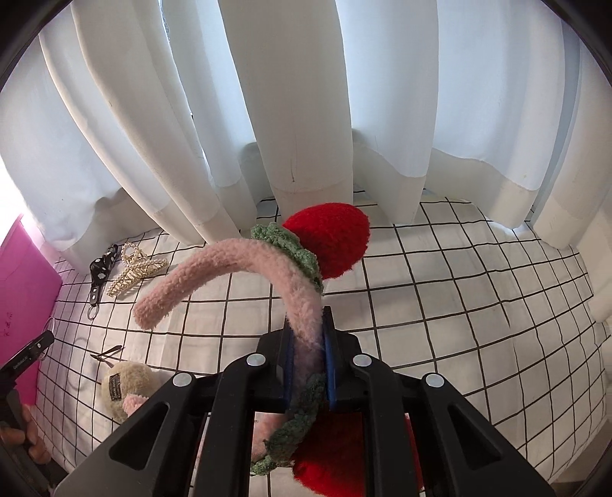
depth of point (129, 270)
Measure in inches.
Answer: about 9.6 in
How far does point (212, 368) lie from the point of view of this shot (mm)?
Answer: about 188 mm
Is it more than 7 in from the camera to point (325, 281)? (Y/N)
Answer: Y
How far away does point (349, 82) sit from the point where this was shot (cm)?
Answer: about 19.9 cm
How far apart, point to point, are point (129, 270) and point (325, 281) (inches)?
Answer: about 9.9 in
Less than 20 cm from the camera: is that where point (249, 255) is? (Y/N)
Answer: Y
